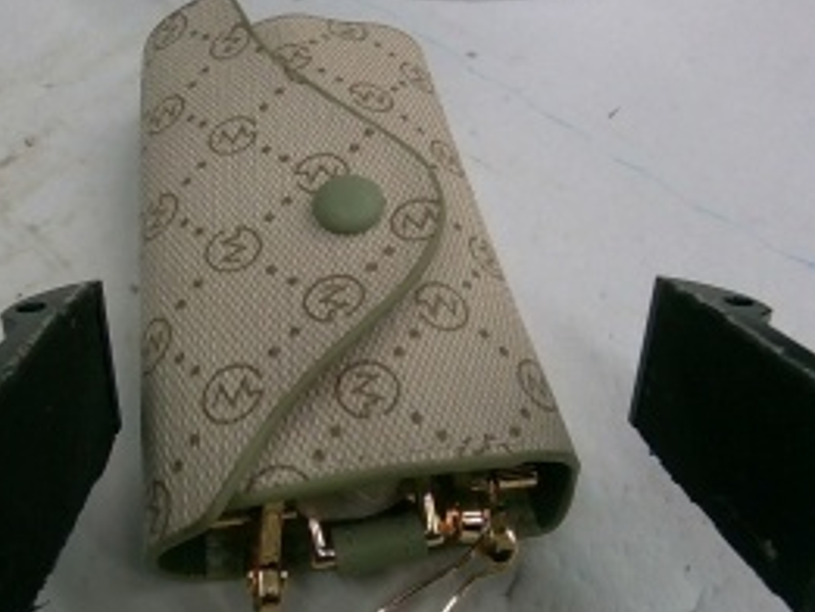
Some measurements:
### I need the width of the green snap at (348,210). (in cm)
1.0

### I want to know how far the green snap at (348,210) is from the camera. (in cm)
9.5

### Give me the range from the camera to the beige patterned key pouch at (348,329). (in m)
0.087

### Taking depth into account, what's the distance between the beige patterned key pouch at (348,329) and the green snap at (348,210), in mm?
19

